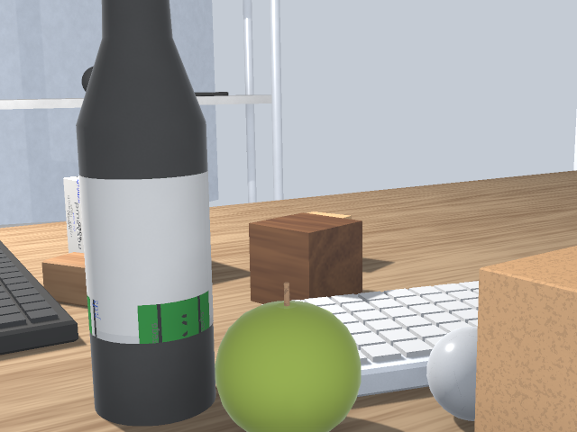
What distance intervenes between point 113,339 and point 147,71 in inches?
4.80

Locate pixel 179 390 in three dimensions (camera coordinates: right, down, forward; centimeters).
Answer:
(-5.1, 8.1, 33.8)

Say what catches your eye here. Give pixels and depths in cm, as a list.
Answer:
- cube (305,257): 48.9 cm

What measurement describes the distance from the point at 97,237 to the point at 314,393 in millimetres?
119

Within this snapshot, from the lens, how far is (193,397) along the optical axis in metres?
0.344

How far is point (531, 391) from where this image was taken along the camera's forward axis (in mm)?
275

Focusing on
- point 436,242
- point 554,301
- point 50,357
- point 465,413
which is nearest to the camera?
point 554,301

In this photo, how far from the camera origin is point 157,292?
12.86 inches

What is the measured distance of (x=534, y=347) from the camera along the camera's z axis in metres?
0.272

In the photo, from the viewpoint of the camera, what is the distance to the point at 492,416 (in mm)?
292

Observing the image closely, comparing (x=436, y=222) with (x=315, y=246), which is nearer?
(x=315, y=246)

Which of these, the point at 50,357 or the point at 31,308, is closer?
the point at 50,357

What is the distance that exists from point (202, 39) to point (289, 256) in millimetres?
5145

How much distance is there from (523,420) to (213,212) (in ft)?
2.211

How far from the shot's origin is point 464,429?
0.328 metres

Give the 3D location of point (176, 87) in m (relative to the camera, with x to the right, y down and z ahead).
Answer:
(-0.050, -0.057, 0.325)

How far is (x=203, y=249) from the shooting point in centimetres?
34.1

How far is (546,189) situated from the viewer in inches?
42.52
